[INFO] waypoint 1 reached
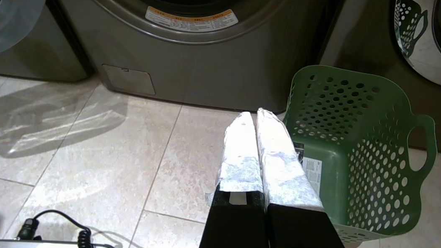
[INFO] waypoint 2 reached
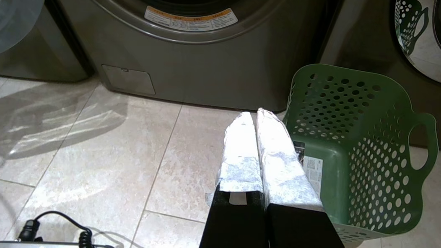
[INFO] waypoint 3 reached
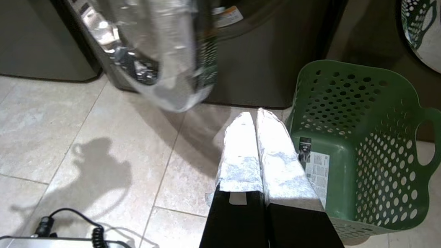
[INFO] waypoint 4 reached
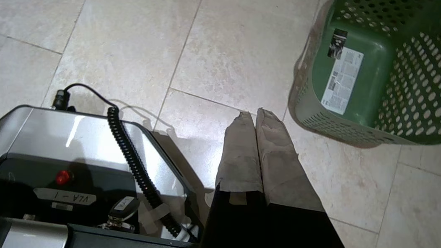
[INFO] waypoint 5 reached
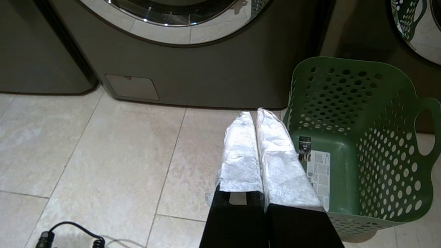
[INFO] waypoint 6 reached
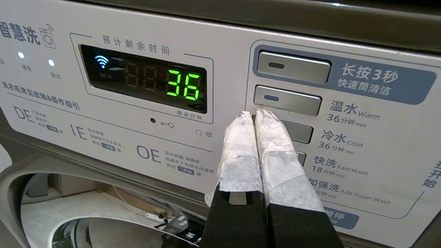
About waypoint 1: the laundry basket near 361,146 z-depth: 783 mm
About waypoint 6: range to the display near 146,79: 147 mm
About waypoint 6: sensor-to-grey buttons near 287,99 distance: 124 mm
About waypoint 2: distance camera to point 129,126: 943 mm
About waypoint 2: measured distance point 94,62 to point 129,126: 236 mm
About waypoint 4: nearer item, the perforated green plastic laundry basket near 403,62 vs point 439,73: Point 439,73
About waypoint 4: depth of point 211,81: 790 mm
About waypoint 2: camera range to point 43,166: 860 mm
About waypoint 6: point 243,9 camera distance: 112 mm
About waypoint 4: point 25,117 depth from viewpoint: 531 mm
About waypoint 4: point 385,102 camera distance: 724 mm
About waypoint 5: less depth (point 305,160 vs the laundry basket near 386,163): The laundry basket near 386,163
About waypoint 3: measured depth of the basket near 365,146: 797 mm
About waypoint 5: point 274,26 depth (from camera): 666 mm
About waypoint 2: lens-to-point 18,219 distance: 771 mm
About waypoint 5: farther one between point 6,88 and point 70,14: Point 6,88
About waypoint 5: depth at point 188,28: 689 mm
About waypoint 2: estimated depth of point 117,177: 841 mm
